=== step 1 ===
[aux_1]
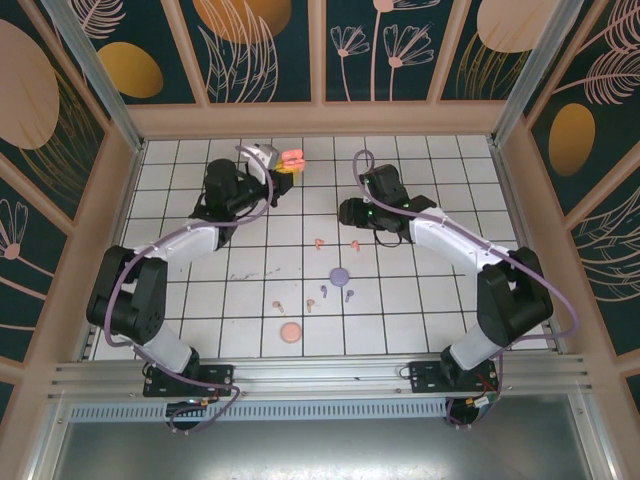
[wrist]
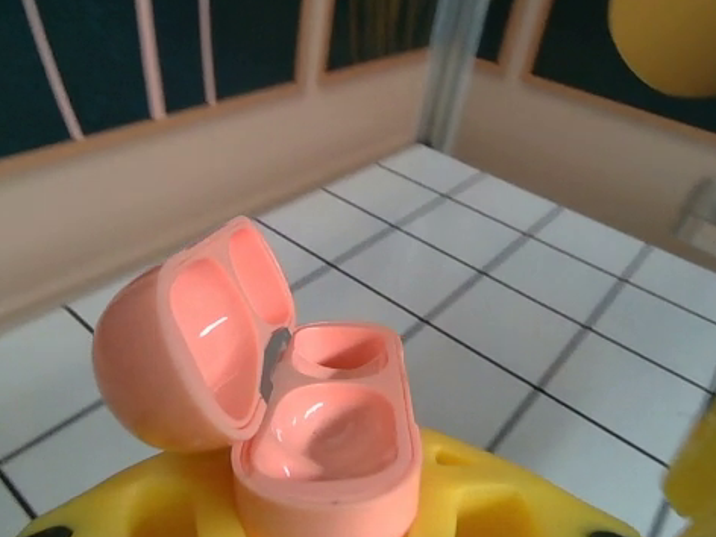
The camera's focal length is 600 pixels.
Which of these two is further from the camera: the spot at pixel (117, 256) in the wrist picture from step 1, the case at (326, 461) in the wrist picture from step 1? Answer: spot at pixel (117, 256) in the wrist picture from step 1
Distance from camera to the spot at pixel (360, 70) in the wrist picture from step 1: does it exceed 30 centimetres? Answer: yes
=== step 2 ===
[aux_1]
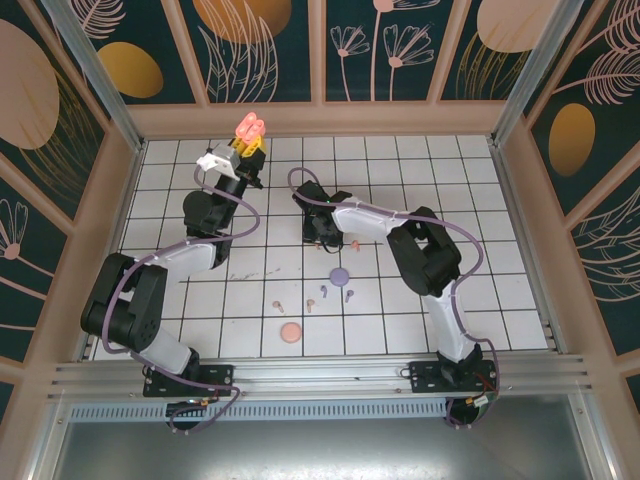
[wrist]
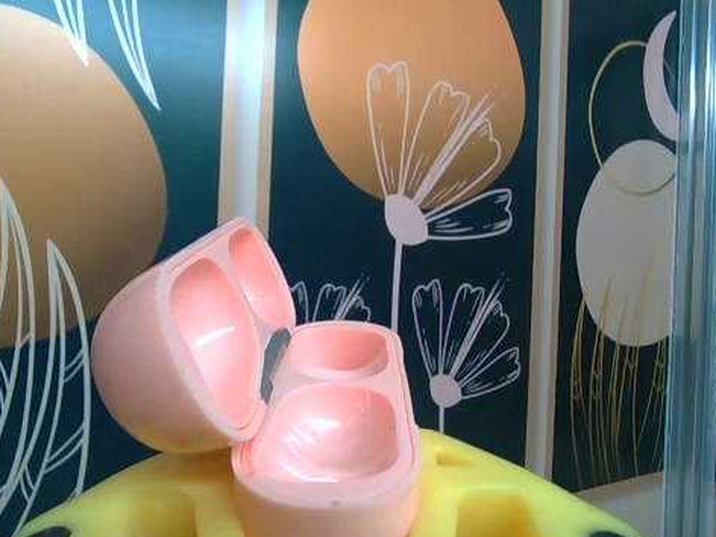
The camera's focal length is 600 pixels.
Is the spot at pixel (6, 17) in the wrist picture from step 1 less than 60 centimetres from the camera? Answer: yes
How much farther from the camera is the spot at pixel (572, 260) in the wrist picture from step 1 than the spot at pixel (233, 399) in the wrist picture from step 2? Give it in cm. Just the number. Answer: 53.4
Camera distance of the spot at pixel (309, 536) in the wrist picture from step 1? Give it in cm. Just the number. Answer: 6.1
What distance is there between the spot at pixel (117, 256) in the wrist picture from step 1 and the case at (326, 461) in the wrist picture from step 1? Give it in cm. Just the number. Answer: 47.8
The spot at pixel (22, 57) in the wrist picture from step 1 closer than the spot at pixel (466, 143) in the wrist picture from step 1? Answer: yes
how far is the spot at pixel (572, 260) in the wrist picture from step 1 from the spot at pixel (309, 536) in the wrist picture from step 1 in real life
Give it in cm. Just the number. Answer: 58.8
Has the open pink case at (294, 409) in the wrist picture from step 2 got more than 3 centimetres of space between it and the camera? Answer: yes
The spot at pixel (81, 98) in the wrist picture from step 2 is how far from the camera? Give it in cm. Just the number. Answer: 40.3
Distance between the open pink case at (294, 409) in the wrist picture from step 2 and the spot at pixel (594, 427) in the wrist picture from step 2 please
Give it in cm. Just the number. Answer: 71.8
